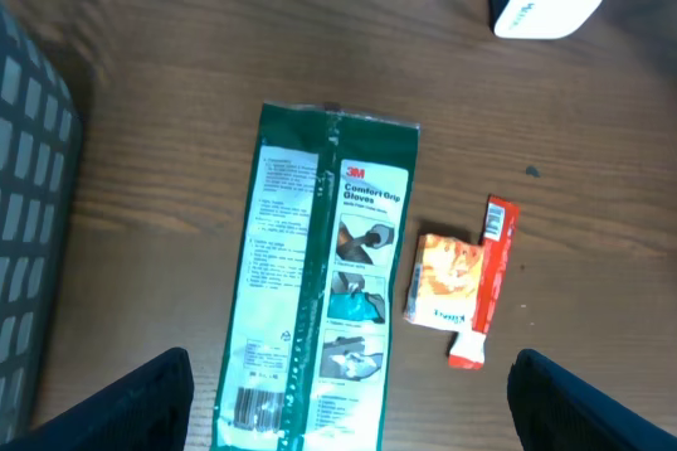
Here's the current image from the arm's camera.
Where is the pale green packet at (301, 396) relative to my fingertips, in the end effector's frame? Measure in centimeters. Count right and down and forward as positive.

[-3.6, 18.9, 16.0]

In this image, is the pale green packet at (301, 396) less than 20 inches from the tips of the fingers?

yes

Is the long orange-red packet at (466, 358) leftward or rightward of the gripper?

right

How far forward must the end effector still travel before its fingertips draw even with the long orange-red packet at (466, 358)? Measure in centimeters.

19.8

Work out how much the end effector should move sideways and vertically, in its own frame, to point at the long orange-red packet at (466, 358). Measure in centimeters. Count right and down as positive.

[10.3, 18.7]

